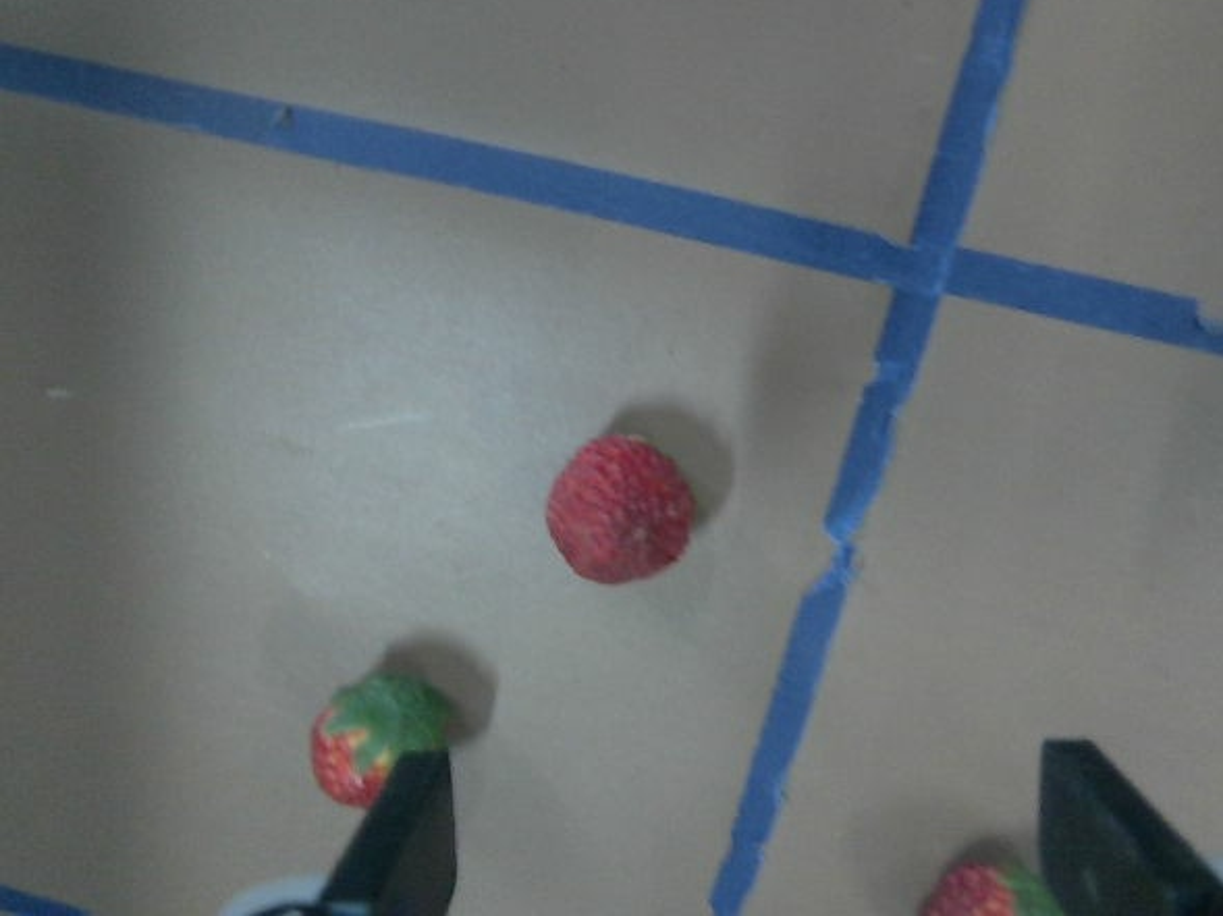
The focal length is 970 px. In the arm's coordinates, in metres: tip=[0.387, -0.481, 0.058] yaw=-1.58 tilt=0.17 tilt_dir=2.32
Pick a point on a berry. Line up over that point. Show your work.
Berry: pixel (619, 509)
Going straight down, the gripper lands at: (757, 612)
Offset right in the image ≈ -0.026 m
Offset up in the image ≈ 0.033 m
Image right, in the arm's axes = (cos(yaw), sin(yaw)) = (cos(-1.58), sin(-1.58)) = (-0.009, -1.000)
Image up, in the arm's axes = (-sin(yaw), cos(yaw)) = (1.000, -0.009)
Move = offset right · image right + offset up · image up = -0.026 · (-0.009, -1.000) + 0.033 · (1.000, -0.009) = (0.033, 0.026) m
Target = tip + move = (0.387, -0.481) + (0.033, 0.026) = (0.420, -0.455) m
Distance to move = √(0.033² + 0.026²) = 0.042 m
Already lined up (within 0.02 m)? 0.042 ≥ 0.02, so no
